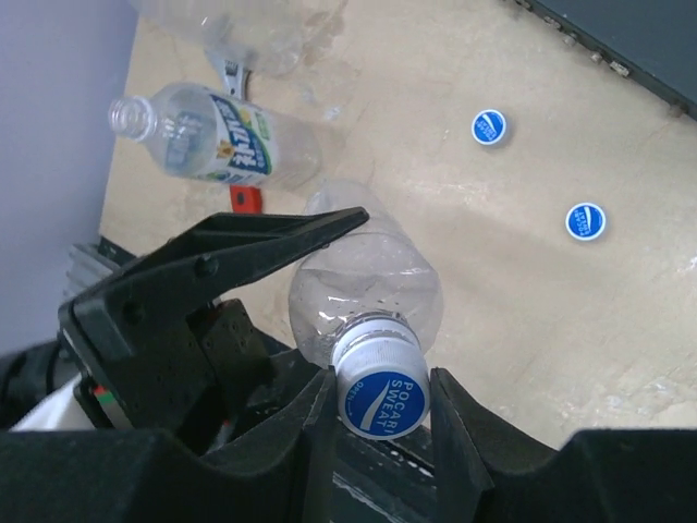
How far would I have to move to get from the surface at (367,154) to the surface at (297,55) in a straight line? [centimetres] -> They're about 13.5 cm apart.
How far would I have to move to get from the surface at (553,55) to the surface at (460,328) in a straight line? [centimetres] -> They're about 24.1 cm apart.
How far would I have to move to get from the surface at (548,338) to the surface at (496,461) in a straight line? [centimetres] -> They're about 34.3 cm apart.
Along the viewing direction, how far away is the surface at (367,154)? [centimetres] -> About 46.0 cm from the camera.
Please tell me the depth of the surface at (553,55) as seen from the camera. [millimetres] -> Roughly 365 mm.
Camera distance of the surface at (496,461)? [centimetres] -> About 7.0 cm.
